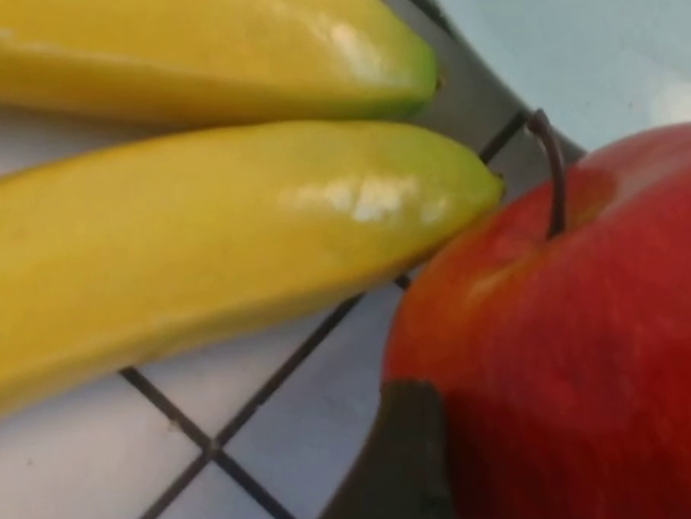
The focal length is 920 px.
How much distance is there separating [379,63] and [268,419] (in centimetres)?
6.9

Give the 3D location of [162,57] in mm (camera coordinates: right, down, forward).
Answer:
(-32, -35, 161)

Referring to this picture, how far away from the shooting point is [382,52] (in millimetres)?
170

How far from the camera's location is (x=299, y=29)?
0.166m

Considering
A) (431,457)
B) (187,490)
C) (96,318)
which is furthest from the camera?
(187,490)

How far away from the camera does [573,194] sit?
0.387ft

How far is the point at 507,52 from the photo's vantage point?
180 mm

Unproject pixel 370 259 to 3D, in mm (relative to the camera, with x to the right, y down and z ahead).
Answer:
(4, 0, 155)

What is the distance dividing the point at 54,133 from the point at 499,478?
0.122m

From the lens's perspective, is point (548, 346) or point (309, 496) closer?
point (548, 346)

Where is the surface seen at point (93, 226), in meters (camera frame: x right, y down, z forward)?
(-0.040, -0.005, 0.148)

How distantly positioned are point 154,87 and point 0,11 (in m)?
0.027

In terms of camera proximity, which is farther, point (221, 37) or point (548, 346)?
point (221, 37)

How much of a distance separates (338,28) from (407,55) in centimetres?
1.4

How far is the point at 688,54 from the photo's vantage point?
183mm

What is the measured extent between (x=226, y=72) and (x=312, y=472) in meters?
0.074

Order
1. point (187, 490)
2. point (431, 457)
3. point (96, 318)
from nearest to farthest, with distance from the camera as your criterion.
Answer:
1. point (431, 457)
2. point (96, 318)
3. point (187, 490)

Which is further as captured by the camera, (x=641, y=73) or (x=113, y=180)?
(x=641, y=73)

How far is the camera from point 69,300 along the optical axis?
146 millimetres

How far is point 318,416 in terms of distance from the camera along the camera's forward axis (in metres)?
0.171

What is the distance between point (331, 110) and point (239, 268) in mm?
37

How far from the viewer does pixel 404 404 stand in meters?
0.100

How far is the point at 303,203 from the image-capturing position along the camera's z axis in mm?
152
